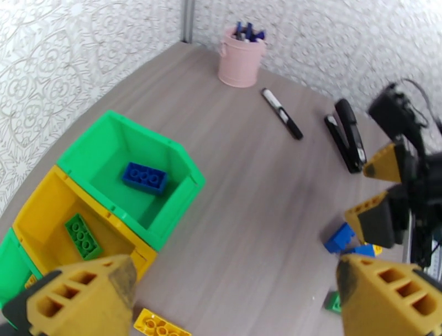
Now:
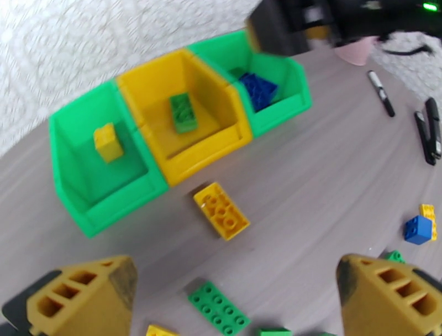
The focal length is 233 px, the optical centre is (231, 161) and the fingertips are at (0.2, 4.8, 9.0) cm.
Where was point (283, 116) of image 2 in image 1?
[182, 208]
